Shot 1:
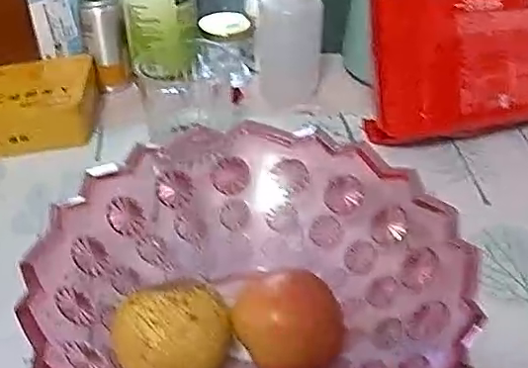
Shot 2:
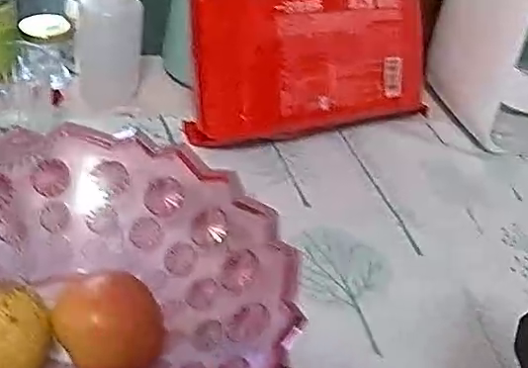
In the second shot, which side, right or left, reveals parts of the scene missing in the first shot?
Right.

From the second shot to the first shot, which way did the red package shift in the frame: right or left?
Right.

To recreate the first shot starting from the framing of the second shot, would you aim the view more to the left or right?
Left.

